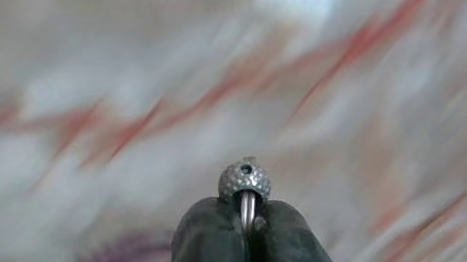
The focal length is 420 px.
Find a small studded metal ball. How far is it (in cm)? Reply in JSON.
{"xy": [244, 175], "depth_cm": 9.4}
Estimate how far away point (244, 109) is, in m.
0.17
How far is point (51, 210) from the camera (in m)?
0.16
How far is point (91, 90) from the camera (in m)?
0.14
